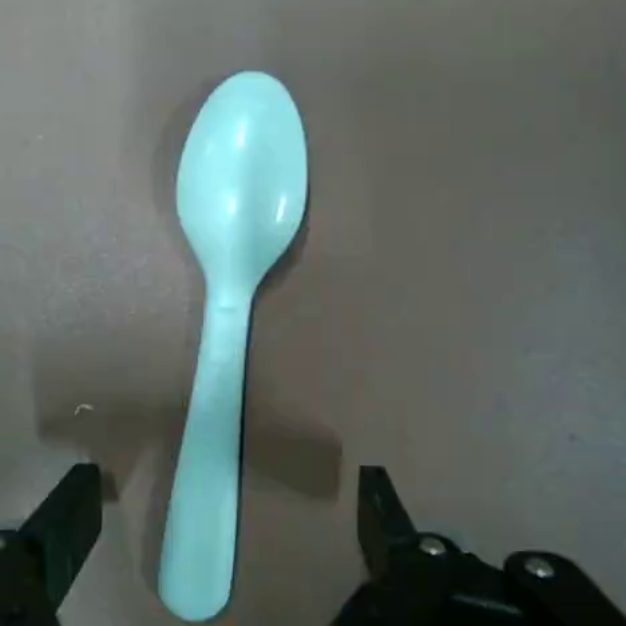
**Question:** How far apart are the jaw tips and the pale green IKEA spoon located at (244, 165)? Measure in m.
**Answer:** 0.091 meters

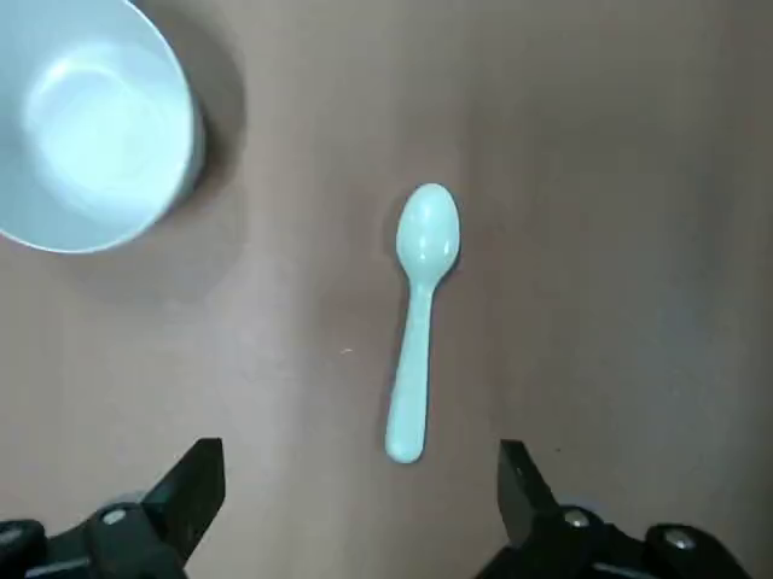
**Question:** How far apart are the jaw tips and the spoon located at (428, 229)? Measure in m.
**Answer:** 0.143 meters

